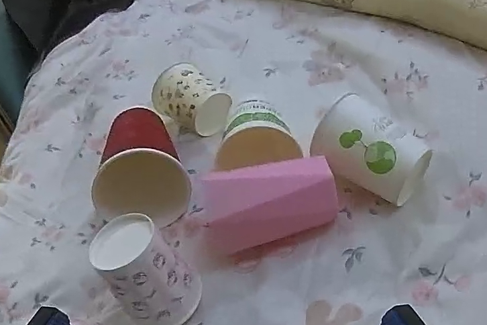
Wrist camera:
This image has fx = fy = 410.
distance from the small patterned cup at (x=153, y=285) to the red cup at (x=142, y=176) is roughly 10.9 centimeters
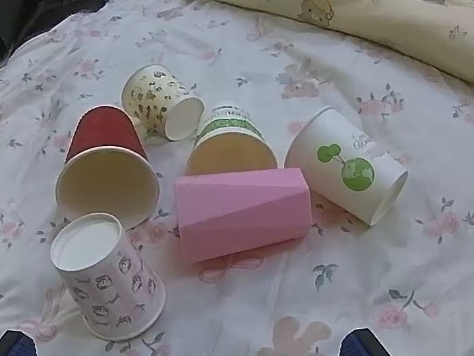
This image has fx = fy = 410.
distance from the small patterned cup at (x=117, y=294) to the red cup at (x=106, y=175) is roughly 11.2 centimeters
